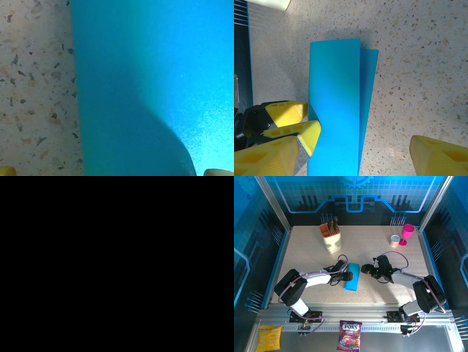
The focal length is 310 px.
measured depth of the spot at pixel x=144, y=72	88 mm
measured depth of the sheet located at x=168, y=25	90 mm
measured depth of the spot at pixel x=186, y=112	93 mm
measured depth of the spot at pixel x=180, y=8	91 mm
